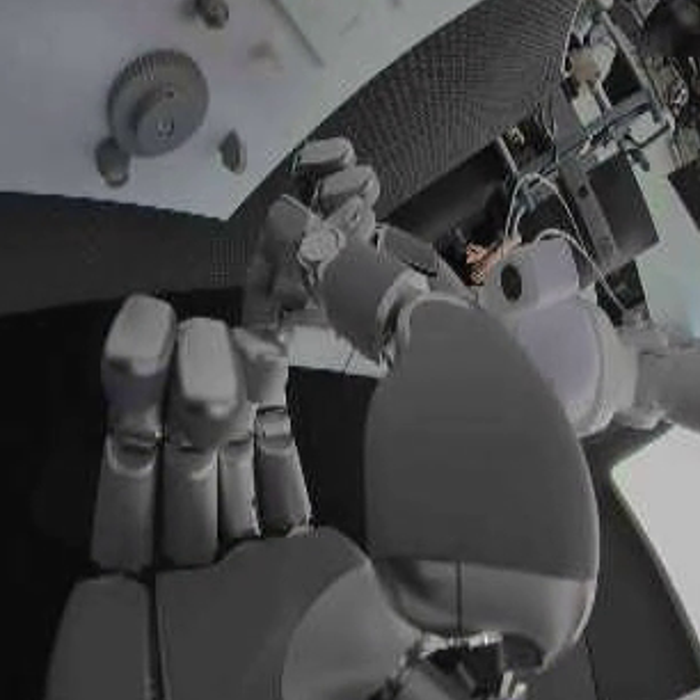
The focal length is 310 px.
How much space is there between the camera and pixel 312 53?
175 mm

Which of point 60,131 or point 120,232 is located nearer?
point 60,131

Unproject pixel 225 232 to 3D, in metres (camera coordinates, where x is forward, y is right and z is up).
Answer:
(0.338, -0.147, 0.114)

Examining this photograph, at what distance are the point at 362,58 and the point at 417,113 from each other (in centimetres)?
15.0

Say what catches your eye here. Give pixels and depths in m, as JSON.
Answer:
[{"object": "gear", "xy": [154, 101], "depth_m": 0.122}]

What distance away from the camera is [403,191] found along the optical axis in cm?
57.1

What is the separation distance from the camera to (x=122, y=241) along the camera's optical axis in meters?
0.226

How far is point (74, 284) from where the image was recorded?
0.723 feet

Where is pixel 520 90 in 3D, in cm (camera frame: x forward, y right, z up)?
(38.0, 27.5, 31.9)

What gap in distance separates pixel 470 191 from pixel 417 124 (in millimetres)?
917

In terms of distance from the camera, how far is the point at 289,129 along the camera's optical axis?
0.788ft

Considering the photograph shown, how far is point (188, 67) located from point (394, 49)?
0.558 ft

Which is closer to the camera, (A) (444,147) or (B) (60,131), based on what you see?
(B) (60,131)

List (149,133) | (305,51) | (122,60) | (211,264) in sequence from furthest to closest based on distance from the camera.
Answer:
(211,264) > (305,51) > (149,133) > (122,60)

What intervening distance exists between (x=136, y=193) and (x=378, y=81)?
0.734ft

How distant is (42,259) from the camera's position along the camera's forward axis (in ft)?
0.539

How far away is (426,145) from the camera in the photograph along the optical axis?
0.428 m

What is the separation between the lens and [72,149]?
11.9 cm
